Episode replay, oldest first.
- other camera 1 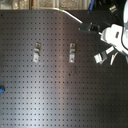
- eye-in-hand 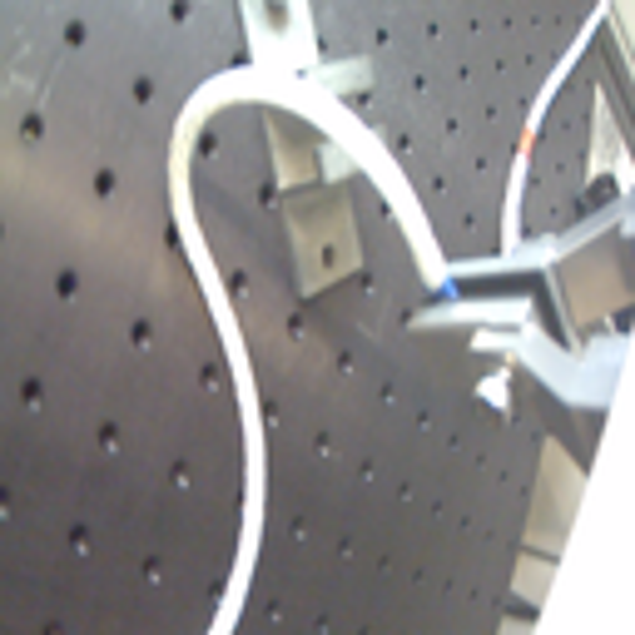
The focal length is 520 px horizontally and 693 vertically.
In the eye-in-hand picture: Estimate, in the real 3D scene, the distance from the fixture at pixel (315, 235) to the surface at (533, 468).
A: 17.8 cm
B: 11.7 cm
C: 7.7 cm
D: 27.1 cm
A: 17.8 cm
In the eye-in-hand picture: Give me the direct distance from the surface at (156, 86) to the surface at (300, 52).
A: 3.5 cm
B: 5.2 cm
B: 5.2 cm
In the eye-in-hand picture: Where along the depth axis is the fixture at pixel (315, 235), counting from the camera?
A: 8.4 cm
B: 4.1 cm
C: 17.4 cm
C: 17.4 cm
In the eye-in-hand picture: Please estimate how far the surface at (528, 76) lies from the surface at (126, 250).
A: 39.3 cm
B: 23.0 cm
B: 23.0 cm
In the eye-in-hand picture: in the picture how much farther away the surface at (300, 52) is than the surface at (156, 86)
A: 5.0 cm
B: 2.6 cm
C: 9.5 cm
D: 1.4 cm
B: 2.6 cm
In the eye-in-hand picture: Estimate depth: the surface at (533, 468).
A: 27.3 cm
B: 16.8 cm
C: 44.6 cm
A: 27.3 cm
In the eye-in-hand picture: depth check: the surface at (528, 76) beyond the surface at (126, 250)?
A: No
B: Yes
B: Yes
